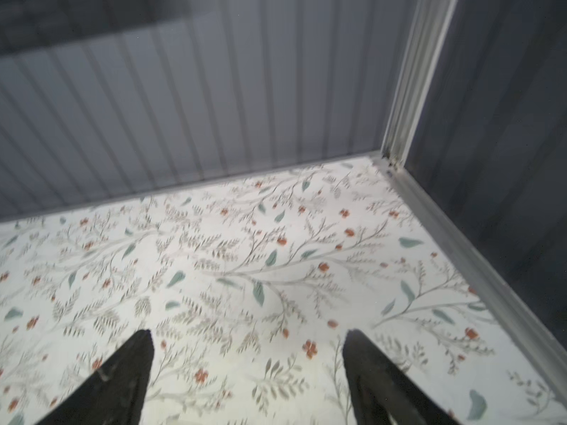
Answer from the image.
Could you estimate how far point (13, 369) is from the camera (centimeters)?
27

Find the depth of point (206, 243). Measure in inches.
15

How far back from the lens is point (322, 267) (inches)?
14

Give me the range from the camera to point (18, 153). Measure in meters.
0.41

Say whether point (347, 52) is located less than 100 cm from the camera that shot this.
yes

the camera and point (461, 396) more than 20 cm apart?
yes

